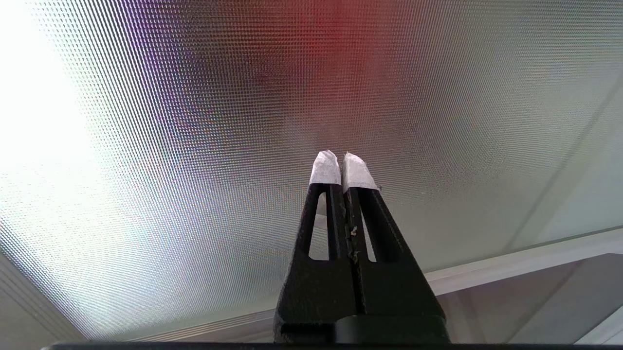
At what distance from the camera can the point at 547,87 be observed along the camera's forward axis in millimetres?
225

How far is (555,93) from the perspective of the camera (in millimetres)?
229

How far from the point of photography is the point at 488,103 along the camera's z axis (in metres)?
0.22
